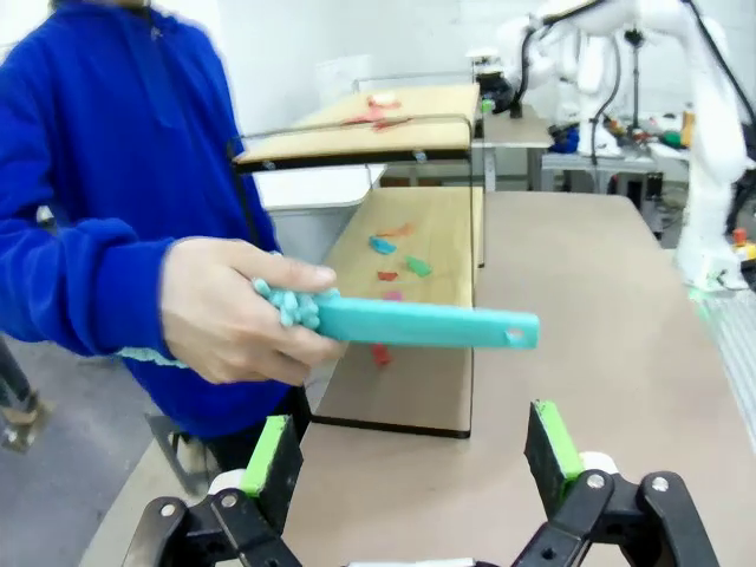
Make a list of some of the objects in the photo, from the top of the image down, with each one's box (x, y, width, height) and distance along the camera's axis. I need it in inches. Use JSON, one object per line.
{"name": "white plastic bin", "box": [255, 165, 131, 98], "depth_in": 48.3}
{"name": "blue toy piece", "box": [369, 236, 28, 19], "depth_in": 22.2}
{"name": "green toy piece", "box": [406, 256, 26, 22], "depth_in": 19.9}
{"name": "orange toy piece", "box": [371, 344, 21, 23], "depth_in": 24.7}

